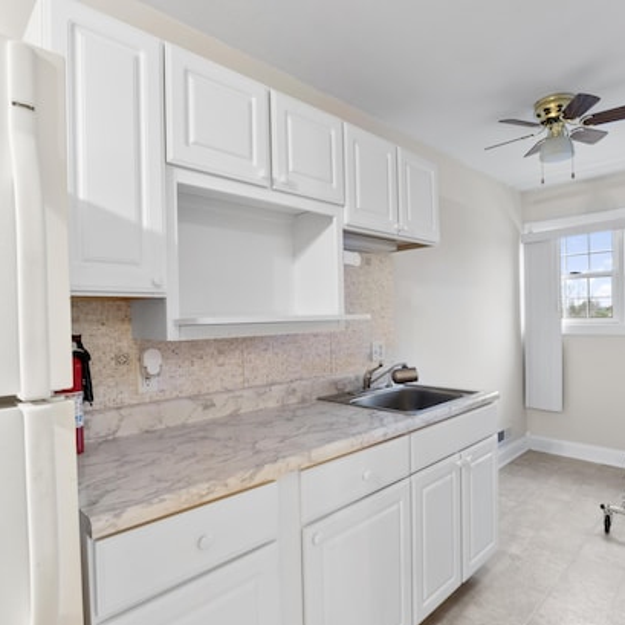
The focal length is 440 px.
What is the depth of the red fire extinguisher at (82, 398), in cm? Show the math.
Edge pixels: (73, 334), (82, 453)
Actual span ≈ 39.7 cm
Span in the image = √((82 − 73)² + (453 − 334)²) = 119 px
Depth = focal length × actual span ÷ span in the image = 440 × 39.7 ÷ 119 = 146.8 cm
